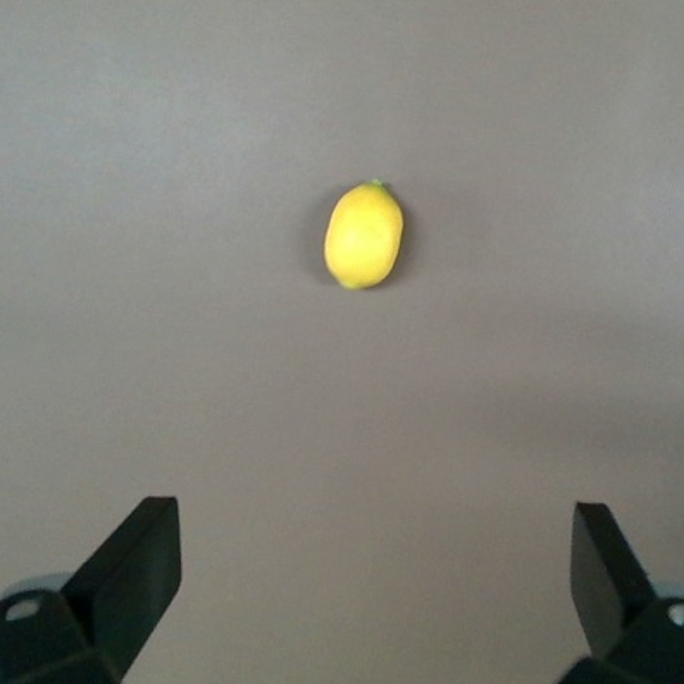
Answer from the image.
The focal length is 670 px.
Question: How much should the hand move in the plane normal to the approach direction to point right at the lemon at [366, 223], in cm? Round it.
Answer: Move the gripper 3 cm to the left and 8 cm up.

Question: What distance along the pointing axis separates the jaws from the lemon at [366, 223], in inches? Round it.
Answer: Close to 15 in.

